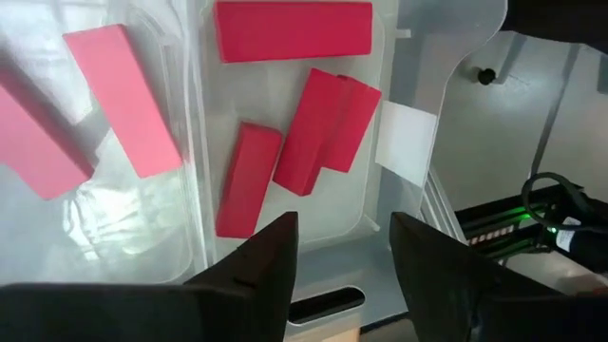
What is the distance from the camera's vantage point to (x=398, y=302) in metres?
0.20

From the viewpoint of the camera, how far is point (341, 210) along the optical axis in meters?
0.26

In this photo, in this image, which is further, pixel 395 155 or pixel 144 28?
pixel 395 155

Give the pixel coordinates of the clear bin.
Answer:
(323, 214)

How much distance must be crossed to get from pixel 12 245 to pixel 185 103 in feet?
0.42

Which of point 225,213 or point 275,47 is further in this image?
point 225,213

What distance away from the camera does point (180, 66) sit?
6.80 inches

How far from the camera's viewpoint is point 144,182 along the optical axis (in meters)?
0.19

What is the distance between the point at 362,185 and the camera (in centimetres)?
25.5

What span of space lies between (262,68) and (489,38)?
0.12 m

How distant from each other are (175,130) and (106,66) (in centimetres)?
4.7

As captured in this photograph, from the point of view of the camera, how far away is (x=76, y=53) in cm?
13.8

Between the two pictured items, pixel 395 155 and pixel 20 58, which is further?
pixel 395 155

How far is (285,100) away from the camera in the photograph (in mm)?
203

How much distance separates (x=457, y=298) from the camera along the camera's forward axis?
63 mm

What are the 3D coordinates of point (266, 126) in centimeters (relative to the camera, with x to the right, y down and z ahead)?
(-2.6, -3.0, 19.7)

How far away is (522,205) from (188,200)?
0.36m

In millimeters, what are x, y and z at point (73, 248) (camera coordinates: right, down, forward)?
(-145, 46, 189)
